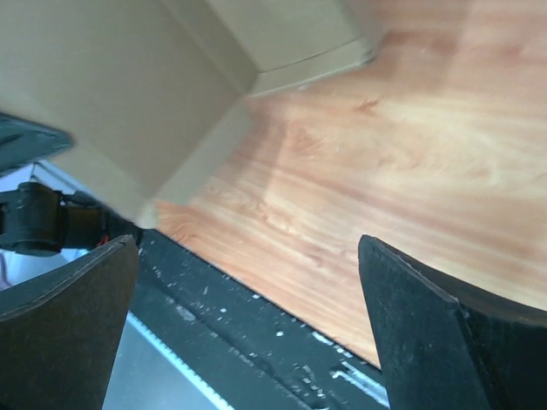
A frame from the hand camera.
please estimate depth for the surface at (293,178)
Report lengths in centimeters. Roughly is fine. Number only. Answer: 37
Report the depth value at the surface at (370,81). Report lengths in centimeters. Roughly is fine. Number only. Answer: 34
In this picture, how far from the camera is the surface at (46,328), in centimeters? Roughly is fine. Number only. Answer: 8
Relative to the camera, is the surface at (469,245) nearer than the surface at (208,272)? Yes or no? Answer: yes
